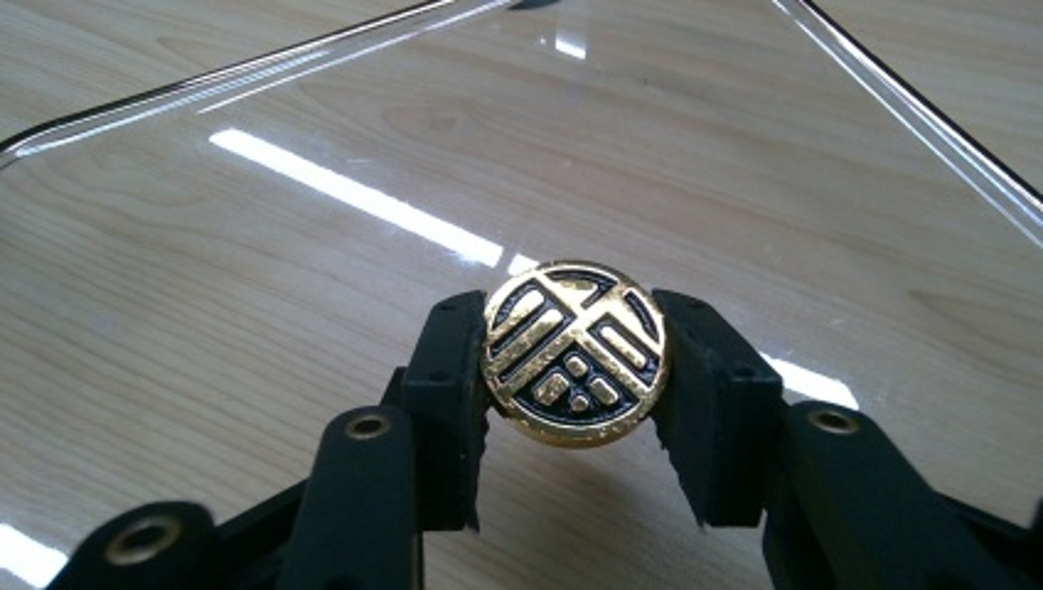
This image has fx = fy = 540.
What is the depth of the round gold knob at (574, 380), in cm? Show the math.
Physical size ≈ 3.2 cm
Opposite edges: (574, 261), (574, 446)
Apparent size = 446 - 261 = 185 px
Depth = focal length · physical size / apparent size = 540 · 3.2 / 185 = 9.3 cm
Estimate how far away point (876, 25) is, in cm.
21.8
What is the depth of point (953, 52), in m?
0.208
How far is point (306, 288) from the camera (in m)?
0.160
